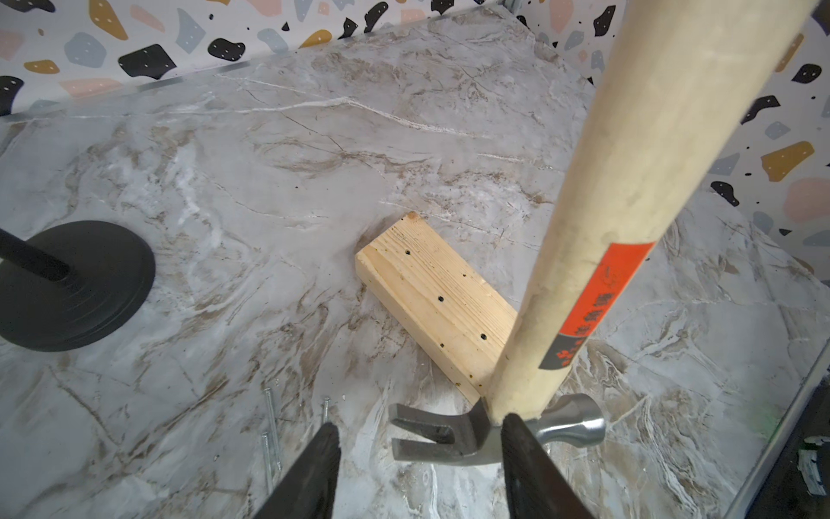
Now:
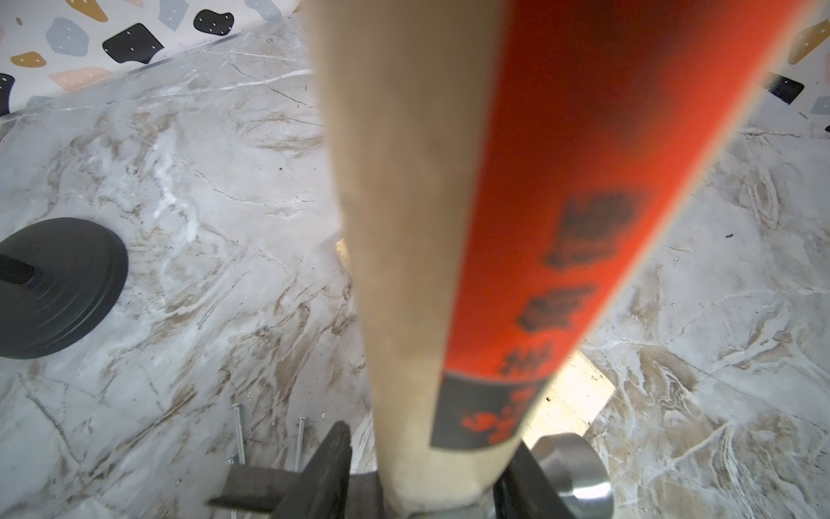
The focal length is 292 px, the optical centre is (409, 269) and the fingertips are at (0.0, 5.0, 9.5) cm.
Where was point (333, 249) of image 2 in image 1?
[350, 258]
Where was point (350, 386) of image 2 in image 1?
[366, 372]
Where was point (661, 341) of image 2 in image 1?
[602, 337]
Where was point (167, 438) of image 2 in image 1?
[203, 420]
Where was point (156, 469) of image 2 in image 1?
[194, 448]
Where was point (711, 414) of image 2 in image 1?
[636, 390]
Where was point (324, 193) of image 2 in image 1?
[337, 210]
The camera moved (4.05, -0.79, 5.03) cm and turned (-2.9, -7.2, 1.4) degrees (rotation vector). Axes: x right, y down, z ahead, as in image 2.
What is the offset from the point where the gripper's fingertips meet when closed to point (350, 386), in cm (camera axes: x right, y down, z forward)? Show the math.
In image 1: (366, 372)
Lens distortion: small
Without the rotation = (366, 372) rotated by (2.9, 7.2, -1.4) degrees = (406, 355)
Disparity in x = 406 − 350 = 56 px
Pixels from centre = 406 − 409 = -3 px
Depth = (focal length × move right − pixels from centre × move ahead) / disparity = (292 × 4.05 − (-3) × 5.03) / 56 = (1182.6 − (-15.09)) / 56 = 1197.69 / 56 = 21.4 cm
Right of the camera ≈ -4.3 cm
Down from the camera ≈ 8.0 cm
Offset = (right, down, depth) − fingertips = (-4.3, 8.0, 21.4) − (0.0, 5.0, 9.5) = (-4.3, 3.0, 11.9) cm
Would the fingertips close on that exact spot? no
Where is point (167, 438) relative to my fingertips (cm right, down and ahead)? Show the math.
In image 1: (203, 420)
Lens distortion: small
Without the rotation = (203, 420) rotated by (2.9, 7.2, -1.4) degrees = (261, 396)
Disparity in x = 261 − 167 = 94 px
Pixels from centre = 261 − 409 = -148 px
Depth = (focal length × move right − pixels from centre × move ahead) / disparity = (292 × 4.05 − (-148) × 5.03) / 94 = (1182.6 − (-744.44)) / 94 = 1927.04 / 94 = 20.5 cm
Right of the camera ≈ -17.0 cm
Down from the camera ≈ 11.1 cm
Offset = (right, down, depth) − fingertips = (-17.0, 11.1, 20.5) − (0.0, 5.0, 9.5) = (-17.0, 6.1, 11.0) cm
Would the fingertips close on that exact spot? no
